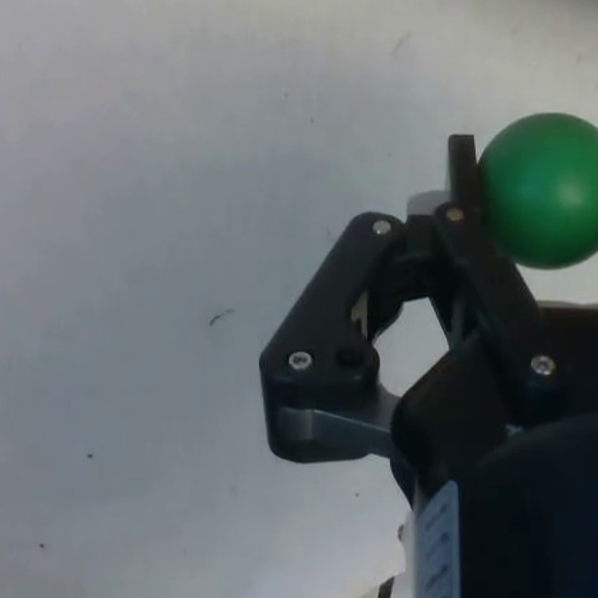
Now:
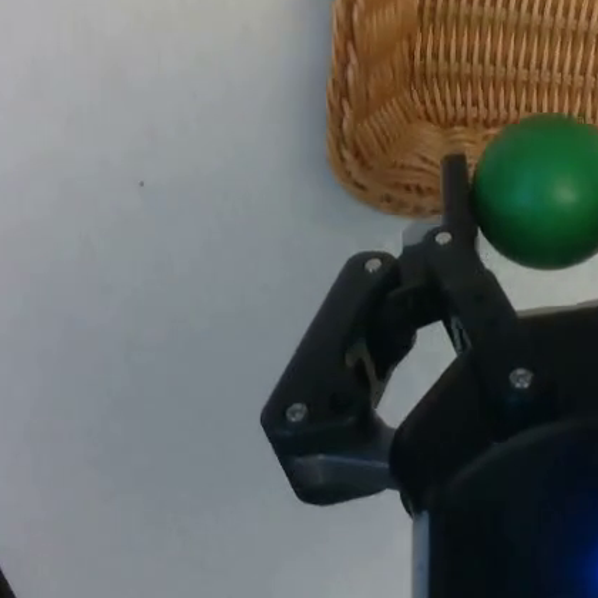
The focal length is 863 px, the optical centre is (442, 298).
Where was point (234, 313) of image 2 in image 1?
[181, 78]
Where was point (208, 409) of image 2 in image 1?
[118, 206]
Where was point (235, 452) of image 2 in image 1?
[140, 272]
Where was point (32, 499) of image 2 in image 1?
out of view
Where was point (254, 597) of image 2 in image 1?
[121, 469]
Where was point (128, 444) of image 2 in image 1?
[1, 236]
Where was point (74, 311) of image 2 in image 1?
out of view
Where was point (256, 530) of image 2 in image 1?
[144, 382]
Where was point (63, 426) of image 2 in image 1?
out of view
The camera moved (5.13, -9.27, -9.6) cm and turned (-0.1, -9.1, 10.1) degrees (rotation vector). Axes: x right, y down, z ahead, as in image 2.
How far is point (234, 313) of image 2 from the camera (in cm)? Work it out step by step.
Match in image 1: (181, 78)
Lens distortion: small
With the camera's turn undone = (181, 78) rotated by (0.1, 9.1, -10.1) degrees = (291, 120)
Parallax in y = 120 - 313 = -193 px
Pixels from centre = 120 - 298 = -178 px
Depth = (focal length * move down - pixels from centre * move ahead) / parallax = (863 * (-9.27) - (-178) * (-9.6)) / (-193) = (-8000.01 - 1708.8) / (-193) = -9708.81 / (-193) = 50.3 cm
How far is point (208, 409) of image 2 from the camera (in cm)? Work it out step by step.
Match in image 1: (118, 206)
Lens distortion: small
With the camera's turn undone = (118, 206) rotated by (0.1, 9.1, -10.1) degrees = (256, 253)
Parallax in y = 253 - 409 = -156 px
Pixels from centre = 253 - 298 = -45 px
Depth = (focal length * move down - pixels from centre * move ahead) / parallax = (863 * (-9.27) - (-45) * (-9.6)) / (-156) = (-8000.01 - 432) / (-156) = -8432.01 / (-156) = 54.1 cm
